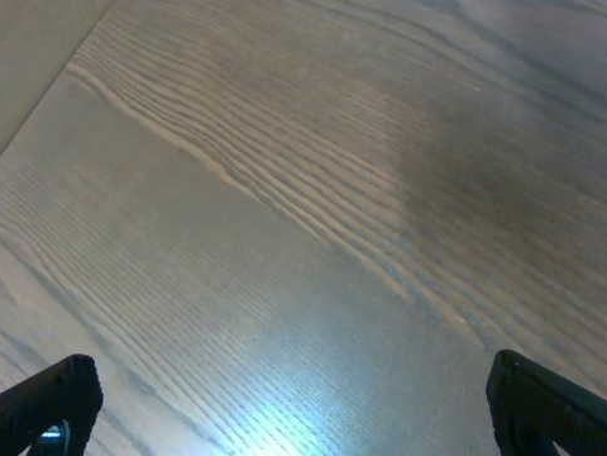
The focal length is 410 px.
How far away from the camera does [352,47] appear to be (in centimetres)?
38.9

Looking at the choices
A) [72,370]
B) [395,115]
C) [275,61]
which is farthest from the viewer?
[275,61]

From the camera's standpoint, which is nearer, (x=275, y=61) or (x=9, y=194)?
(x=275, y=61)

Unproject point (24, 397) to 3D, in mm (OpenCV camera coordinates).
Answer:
(-49, 30, 69)

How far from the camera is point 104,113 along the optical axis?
1.421 feet

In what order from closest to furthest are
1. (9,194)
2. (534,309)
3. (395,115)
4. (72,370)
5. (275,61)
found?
(72,370) < (534,309) < (395,115) < (275,61) < (9,194)

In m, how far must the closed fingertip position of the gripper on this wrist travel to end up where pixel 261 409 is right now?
0.27

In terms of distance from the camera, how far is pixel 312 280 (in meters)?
0.35

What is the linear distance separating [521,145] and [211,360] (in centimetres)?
31.3

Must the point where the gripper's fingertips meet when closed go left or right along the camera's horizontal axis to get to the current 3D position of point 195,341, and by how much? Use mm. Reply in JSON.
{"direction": "left", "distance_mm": 90}

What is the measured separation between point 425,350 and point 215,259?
7.58 inches

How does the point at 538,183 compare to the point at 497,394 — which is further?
the point at 538,183

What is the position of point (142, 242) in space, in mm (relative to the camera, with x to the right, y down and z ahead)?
(-156, 14, 390)

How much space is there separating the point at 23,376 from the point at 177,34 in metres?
0.38

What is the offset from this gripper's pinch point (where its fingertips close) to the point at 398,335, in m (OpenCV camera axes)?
(0.080, 0.050, 0.231)

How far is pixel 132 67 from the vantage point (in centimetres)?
43.8

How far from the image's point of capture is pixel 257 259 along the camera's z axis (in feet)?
1.19

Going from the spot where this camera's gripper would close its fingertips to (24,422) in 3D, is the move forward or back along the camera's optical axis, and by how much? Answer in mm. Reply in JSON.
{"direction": "back", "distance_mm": 27}

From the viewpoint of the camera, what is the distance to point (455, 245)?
0.33m

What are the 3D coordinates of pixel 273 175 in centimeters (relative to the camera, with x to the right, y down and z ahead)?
(-2.8, -4.8, 37.7)

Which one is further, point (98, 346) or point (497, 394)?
point (98, 346)

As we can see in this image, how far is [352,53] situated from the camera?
0.39 m

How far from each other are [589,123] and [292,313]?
0.921 feet

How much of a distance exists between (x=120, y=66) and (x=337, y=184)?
281 mm

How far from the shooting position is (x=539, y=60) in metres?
0.35

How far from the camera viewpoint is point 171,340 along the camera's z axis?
14.29 inches

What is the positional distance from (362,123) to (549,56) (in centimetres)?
16.1
